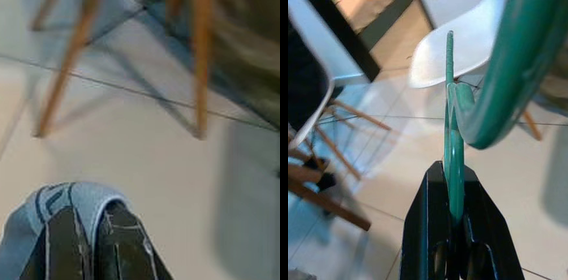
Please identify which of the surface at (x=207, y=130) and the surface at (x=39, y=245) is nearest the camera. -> the surface at (x=39, y=245)
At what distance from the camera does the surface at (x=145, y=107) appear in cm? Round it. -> around 117cm
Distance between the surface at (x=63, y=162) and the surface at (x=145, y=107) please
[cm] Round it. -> around 24cm
